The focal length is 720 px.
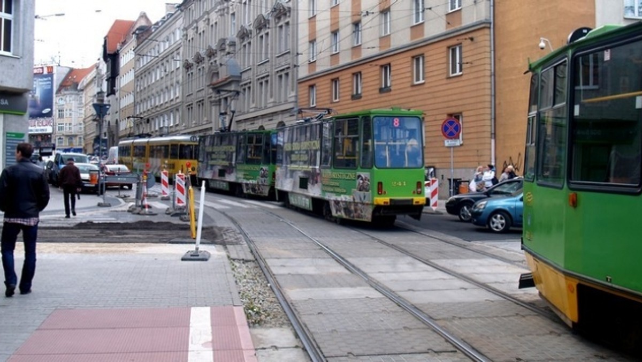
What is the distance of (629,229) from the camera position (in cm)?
541

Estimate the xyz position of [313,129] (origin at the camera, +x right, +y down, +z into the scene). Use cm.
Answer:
(-22, -148, 2084)

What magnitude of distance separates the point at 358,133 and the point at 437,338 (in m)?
11.1

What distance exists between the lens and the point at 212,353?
20.5 ft

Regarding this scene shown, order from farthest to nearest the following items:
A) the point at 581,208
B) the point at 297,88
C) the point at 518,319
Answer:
the point at 297,88
the point at 518,319
the point at 581,208

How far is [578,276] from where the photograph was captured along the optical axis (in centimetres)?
614

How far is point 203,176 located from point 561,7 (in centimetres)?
1974

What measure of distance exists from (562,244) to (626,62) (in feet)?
5.63

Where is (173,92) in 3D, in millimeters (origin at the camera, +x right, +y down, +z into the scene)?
(-15747, -9368, 76688)

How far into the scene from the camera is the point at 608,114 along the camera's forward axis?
579cm

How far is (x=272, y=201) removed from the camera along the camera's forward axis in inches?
1200

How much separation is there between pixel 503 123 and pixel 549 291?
22586mm

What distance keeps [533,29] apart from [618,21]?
3016mm

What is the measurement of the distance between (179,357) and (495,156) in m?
24.8

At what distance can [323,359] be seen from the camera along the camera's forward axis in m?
6.36

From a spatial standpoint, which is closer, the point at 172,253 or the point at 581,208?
the point at 581,208

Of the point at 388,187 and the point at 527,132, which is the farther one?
the point at 388,187

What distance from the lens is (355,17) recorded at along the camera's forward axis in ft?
126

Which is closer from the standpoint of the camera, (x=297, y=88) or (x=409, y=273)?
(x=409, y=273)

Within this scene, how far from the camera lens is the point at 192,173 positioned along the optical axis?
40938 millimetres

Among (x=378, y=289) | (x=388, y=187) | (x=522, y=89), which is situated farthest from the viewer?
(x=522, y=89)

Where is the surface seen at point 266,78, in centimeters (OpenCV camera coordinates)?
(-398, -741, 5234)

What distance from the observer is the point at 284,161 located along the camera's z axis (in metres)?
24.5
